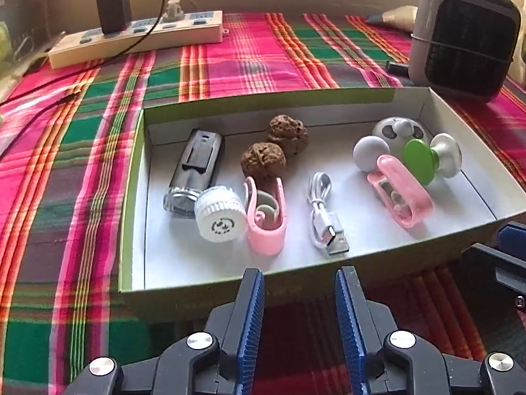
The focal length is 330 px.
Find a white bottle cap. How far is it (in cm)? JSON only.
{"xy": [219, 211], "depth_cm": 16.4}
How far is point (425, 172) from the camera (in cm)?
21.2
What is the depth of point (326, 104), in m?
0.25
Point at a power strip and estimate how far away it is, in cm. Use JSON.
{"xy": [196, 28], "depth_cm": 36.8}
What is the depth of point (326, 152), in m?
0.24
